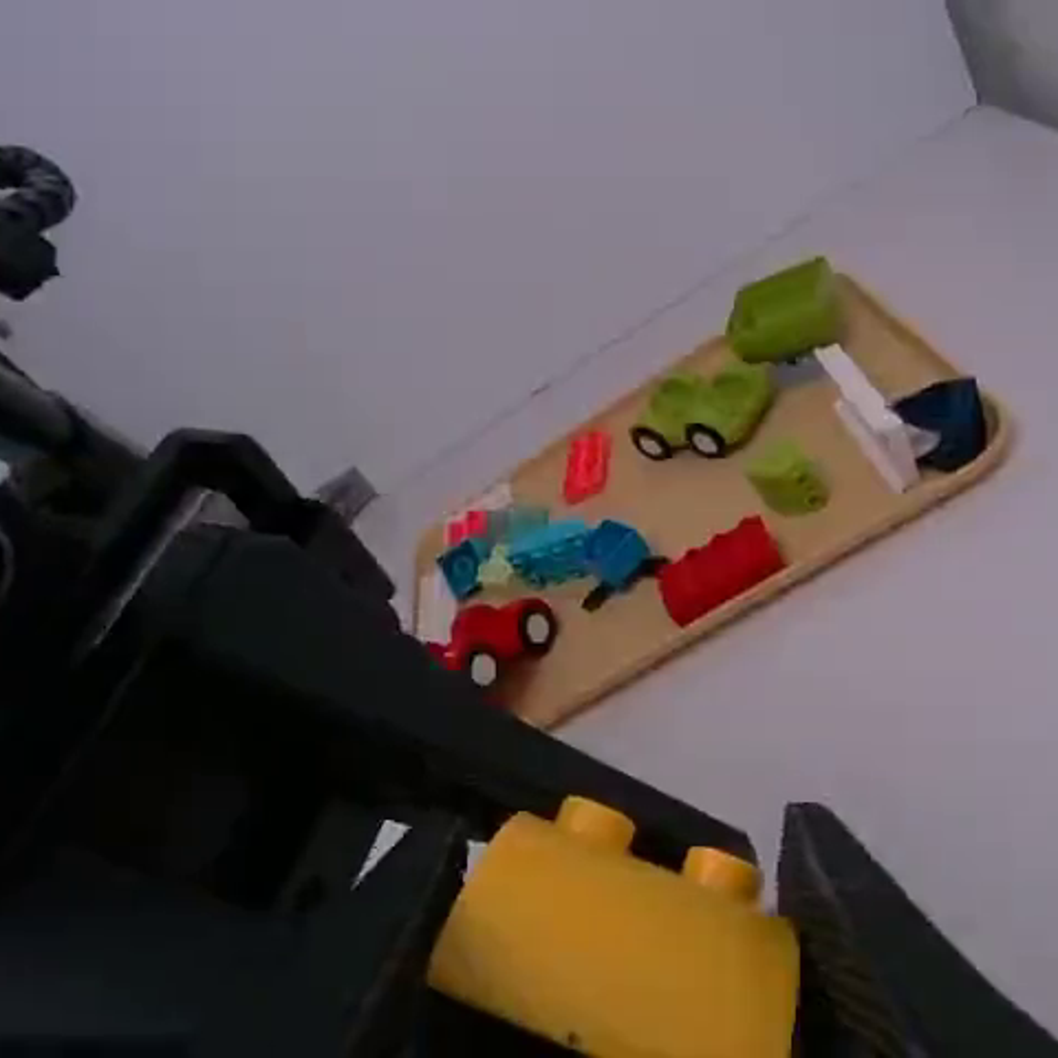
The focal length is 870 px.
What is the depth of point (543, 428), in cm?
73.2
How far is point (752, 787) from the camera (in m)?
0.369
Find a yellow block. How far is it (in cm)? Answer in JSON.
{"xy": [613, 951], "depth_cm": 8.0}
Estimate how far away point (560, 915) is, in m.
0.081
